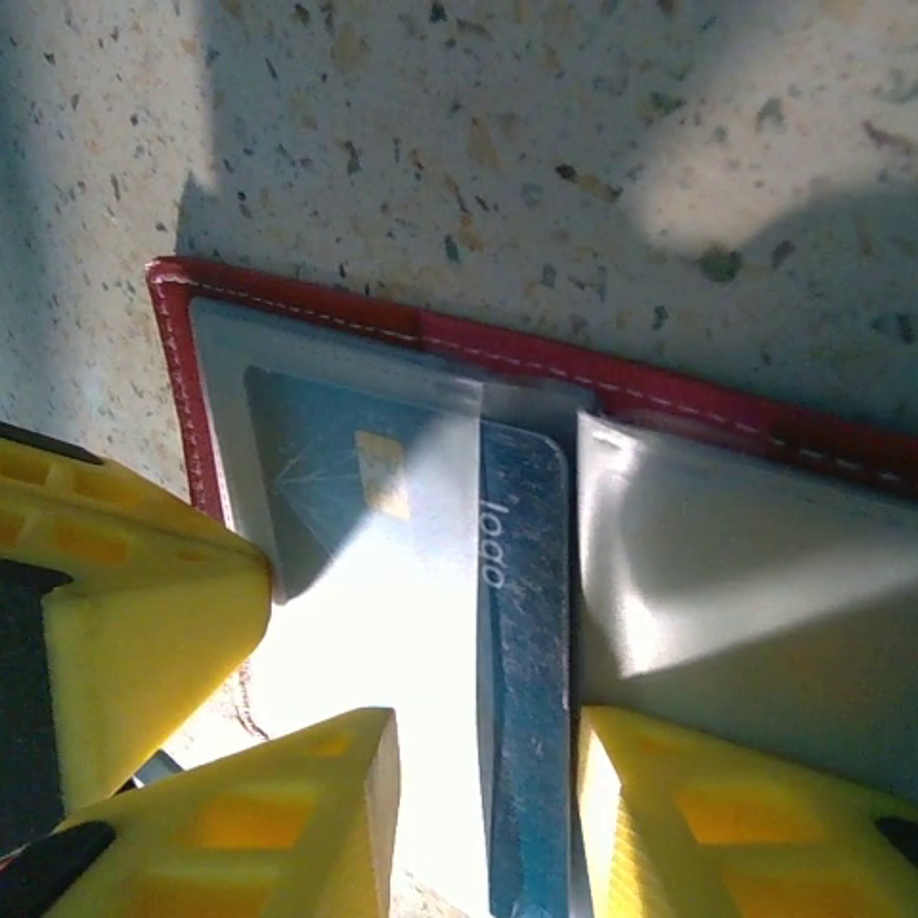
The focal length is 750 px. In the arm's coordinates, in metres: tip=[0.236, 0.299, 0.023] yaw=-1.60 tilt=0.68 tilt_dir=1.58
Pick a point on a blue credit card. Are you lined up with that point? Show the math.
Blue credit card: at (526, 488)
Where the gripper would land, going straight down: (507, 725)
Error right in the image ≈ 0.001 m
Error up in the image ≈ 0.034 m
Image right, in the arm's axes = (cos(yaw), sin(yaw)) = (cos(-1.60), sin(-1.60)) = (-0.029, -1.000)
Image up, in the arm's axes = (-sin(yaw), cos(yaw)) = (1.000, -0.029)
Move = error right × image right + error up × image up = 0.001 × (-0.029, -1.000) + 0.034 × (1.000, -0.029) = (0.034, -0.002) m
Target = tip + move = (0.236, 0.299) + (0.034, -0.002) = (0.270, 0.297) m
Distance to move = √(0.034² + (-0.002)²) = 0.034 m
Lined up (within 0.02 m)? 0.034 ≥ 0.02, so no
